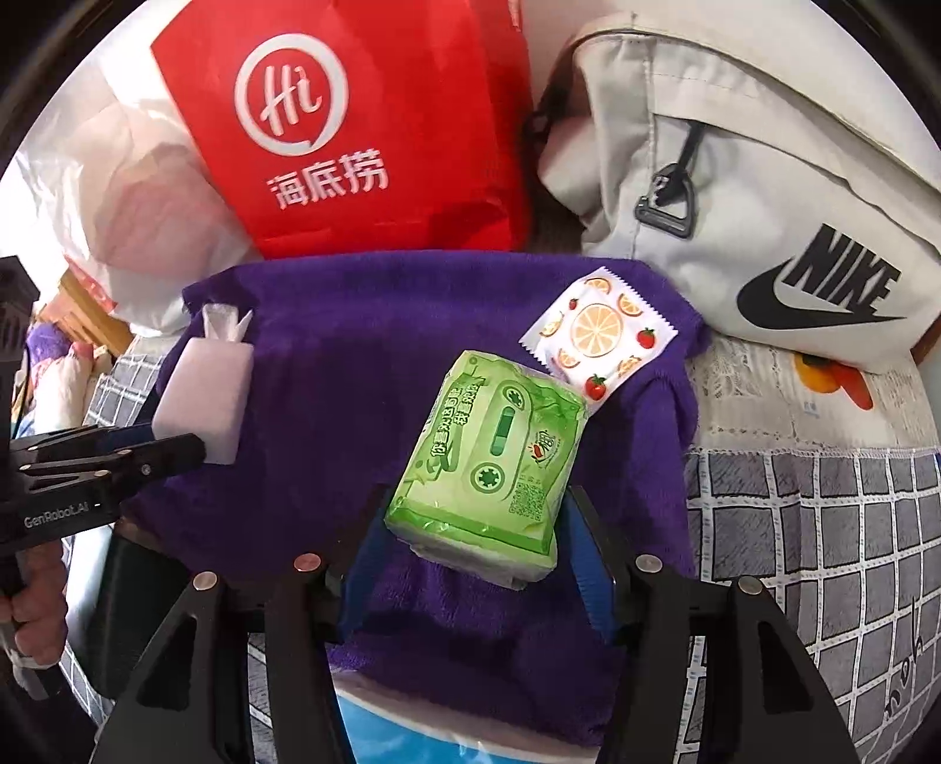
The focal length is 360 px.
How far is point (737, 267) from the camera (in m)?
0.144
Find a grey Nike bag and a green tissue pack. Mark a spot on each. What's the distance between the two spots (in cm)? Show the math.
Grey Nike bag: at (733, 147), depth ≈ 10.7 cm
Green tissue pack: at (478, 497), depth ≈ 10.6 cm
Difference in the image plane ≈ 19.1 cm
Depth difference = 10.7 - 10.6 = 0.1 cm
Total distance = sqrt(difference in the image plane^2 + depth difference^2) = sqrt(19.1^2 + 0.1^2) = 19.1 cm
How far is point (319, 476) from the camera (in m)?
0.170
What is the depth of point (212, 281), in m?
0.233
